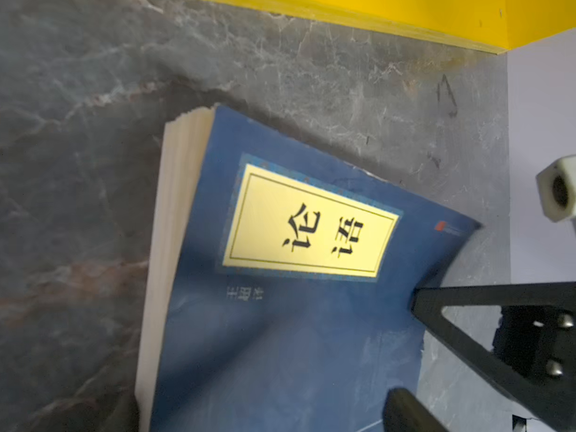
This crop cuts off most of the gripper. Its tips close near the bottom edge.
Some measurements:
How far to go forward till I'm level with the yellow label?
4.1cm.
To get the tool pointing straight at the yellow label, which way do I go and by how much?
Right by 1.8cm; up by 3.6cm.
